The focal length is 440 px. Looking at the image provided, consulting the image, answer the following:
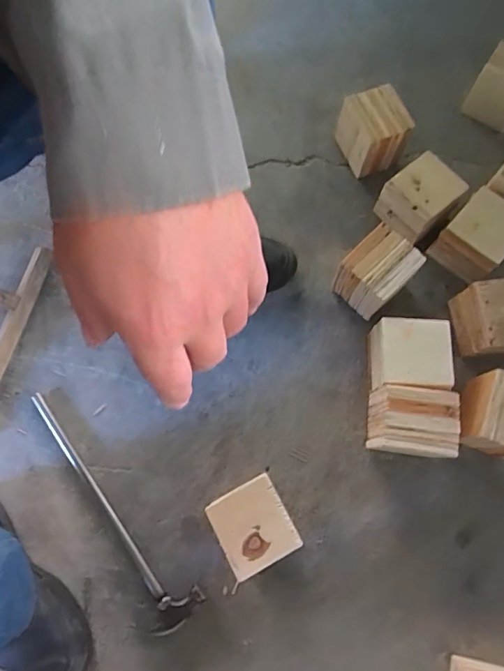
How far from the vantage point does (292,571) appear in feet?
1.921

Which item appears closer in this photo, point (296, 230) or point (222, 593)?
point (222, 593)

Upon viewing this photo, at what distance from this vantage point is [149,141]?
0.168 meters

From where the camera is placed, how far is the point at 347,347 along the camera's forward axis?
67.8 cm

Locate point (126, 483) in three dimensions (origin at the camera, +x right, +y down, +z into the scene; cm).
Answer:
(-17.7, 20.9, 61.6)

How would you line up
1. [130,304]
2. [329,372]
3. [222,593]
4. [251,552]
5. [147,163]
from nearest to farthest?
1. [147,163]
2. [130,304]
3. [251,552]
4. [222,593]
5. [329,372]

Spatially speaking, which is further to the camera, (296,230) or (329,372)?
(296,230)

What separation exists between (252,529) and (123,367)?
11.91 inches

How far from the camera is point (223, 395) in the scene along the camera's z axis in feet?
2.120

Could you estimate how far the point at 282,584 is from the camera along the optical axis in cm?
58.4

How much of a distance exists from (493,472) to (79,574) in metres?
0.592

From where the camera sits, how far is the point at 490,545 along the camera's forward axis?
60.5cm

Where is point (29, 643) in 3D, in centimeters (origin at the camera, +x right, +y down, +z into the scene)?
(-26.7, 37.1, 52.4)

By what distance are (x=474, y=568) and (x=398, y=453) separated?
0.586 feet

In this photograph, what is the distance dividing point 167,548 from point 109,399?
0.225m

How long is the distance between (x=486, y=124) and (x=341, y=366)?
606 millimetres

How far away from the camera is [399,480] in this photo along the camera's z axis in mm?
628

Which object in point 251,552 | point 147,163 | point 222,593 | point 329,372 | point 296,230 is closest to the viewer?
point 147,163

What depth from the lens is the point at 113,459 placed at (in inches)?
24.63

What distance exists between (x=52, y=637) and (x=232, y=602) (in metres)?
0.222

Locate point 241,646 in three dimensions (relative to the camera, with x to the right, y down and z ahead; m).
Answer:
(-0.014, 0.406, 0.568)

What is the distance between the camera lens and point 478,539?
1.993 feet

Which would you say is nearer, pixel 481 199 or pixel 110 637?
pixel 110 637
